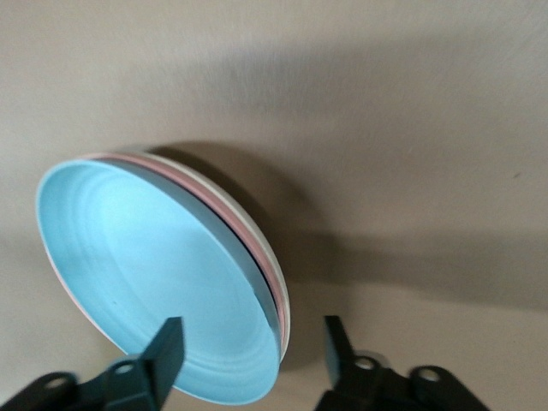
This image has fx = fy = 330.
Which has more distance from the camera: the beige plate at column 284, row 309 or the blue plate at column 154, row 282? blue plate
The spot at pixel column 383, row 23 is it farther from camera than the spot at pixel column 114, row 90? No
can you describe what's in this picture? a few round plates or shallow bowls are nested together on a plain beige surface, with a light blue one on top and pink and cream ones underneath. two black gripper fingers reach in from the bottom edge, and soft shadows fall off to the right.
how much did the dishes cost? can't tell from a photo
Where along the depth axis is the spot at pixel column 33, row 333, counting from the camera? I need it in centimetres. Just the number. 41.8
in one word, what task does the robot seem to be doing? stacking
